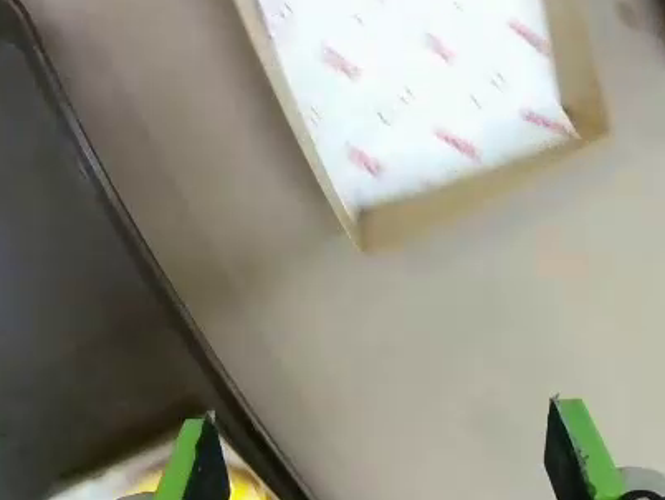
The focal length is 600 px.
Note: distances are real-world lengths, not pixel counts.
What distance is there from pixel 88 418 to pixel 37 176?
0.128m

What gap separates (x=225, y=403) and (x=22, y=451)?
0.415ft

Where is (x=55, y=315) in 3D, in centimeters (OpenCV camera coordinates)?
(-13.5, 3.2, 27.0)

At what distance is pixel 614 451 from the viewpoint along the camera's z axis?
360 millimetres

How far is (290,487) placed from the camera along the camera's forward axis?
32.3cm

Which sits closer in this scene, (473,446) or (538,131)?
(538,131)

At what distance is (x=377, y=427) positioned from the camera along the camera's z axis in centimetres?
32.1

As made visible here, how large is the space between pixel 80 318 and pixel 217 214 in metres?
0.086

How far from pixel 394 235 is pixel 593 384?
177mm

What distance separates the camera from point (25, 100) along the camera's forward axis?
9.26 inches

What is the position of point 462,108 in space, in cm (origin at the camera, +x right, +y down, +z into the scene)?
(5.9, -6.5, 26.6)

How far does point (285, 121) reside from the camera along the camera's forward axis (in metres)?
0.258

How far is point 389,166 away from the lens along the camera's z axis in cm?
27.0

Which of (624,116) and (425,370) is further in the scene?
(425,370)

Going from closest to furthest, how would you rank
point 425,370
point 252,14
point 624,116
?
point 252,14, point 624,116, point 425,370

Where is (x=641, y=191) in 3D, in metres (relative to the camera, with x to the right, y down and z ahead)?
(0.166, -0.031, 0.293)

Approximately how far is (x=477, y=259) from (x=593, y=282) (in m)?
0.074

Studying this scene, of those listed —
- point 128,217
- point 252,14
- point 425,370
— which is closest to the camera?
point 252,14

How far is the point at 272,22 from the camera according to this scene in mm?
238

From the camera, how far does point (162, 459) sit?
0.945 feet

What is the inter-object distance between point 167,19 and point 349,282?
14.7cm

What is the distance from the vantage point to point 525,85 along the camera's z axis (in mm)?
265

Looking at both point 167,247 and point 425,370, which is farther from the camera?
point 425,370
